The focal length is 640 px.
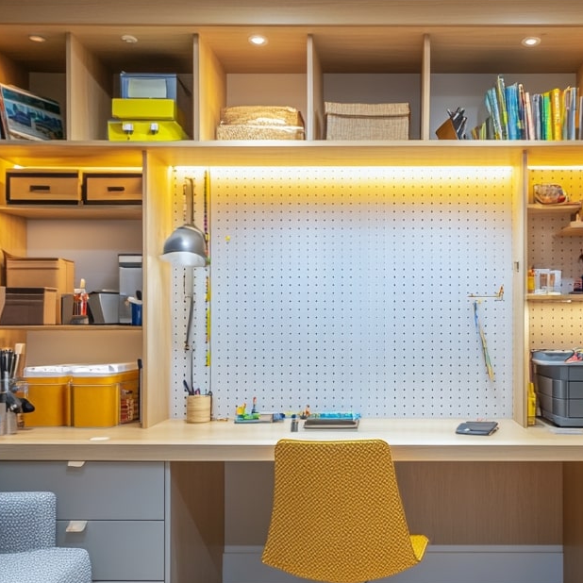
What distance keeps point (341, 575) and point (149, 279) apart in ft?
4.74

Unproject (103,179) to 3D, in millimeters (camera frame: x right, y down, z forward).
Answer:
(-768, -456, 2816)

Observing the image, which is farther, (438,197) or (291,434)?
(438,197)

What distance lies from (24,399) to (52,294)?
45 centimetres

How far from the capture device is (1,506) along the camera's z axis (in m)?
2.25

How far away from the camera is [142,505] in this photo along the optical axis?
2341 mm

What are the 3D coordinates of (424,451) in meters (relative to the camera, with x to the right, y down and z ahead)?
(0.48, 0.58, 2.25)

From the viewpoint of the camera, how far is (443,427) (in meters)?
2.59

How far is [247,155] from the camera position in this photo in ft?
8.99

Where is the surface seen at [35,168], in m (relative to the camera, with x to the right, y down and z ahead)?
(-1.11, -0.53, 3.02)

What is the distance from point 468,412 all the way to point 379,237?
911 mm

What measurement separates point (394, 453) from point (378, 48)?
5.47 feet

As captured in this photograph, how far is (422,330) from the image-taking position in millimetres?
2919

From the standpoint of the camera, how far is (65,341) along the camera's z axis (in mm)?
3088

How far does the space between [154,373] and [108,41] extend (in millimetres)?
1369

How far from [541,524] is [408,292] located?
4.12 feet

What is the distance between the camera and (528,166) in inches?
107

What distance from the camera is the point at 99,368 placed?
2.73 m

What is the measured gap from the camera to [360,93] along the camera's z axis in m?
3.04
